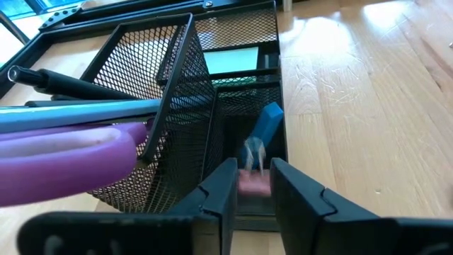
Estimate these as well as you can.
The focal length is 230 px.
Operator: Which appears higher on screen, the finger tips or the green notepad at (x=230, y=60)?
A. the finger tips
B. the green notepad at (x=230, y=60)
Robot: B
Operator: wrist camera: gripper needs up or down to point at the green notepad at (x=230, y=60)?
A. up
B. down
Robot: A
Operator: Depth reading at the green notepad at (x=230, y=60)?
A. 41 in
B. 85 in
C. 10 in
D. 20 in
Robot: C
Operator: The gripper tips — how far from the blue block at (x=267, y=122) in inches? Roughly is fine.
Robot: 2 in
